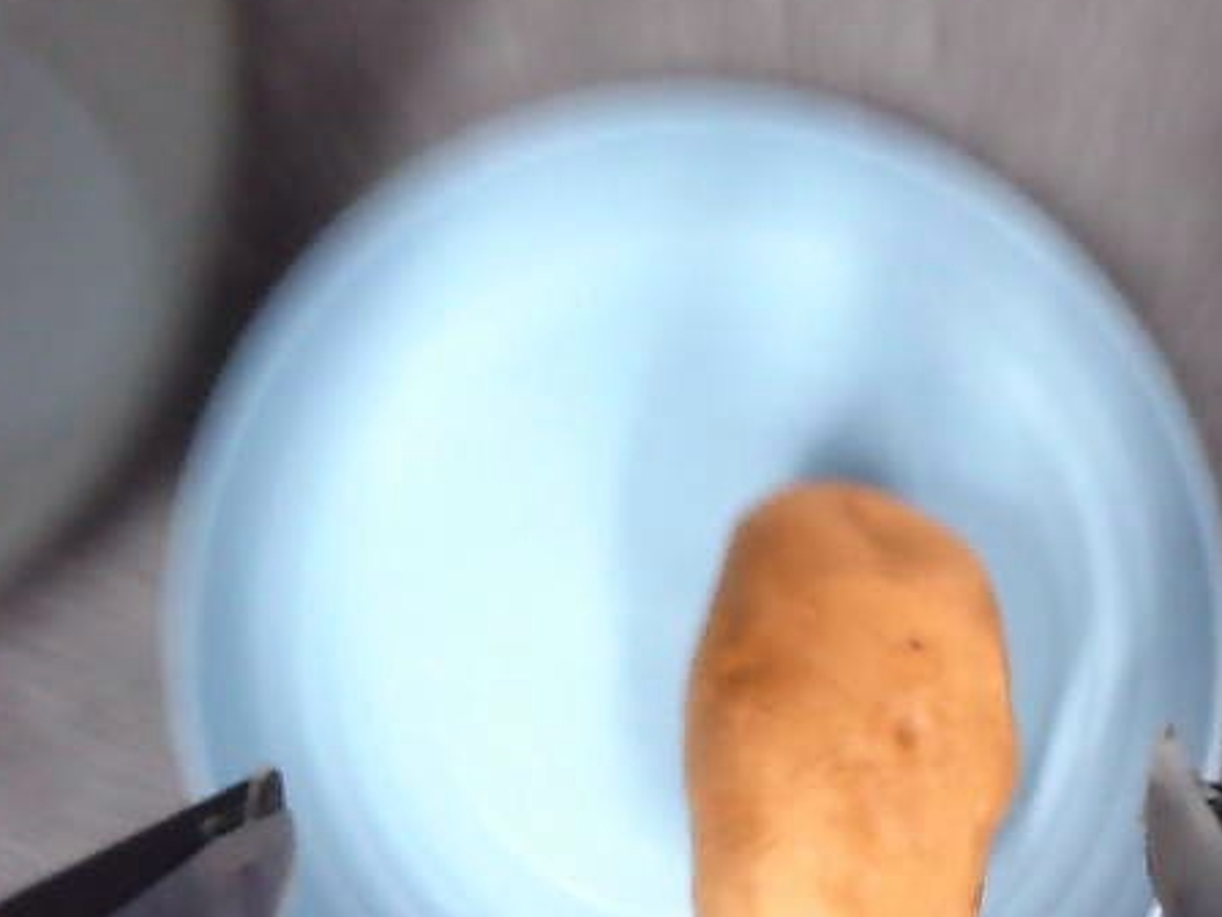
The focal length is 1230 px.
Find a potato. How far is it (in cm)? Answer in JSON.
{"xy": [852, 746], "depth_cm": 19.9}
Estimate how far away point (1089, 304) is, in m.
0.23
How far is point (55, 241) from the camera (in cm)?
19.6
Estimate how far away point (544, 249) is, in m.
0.25
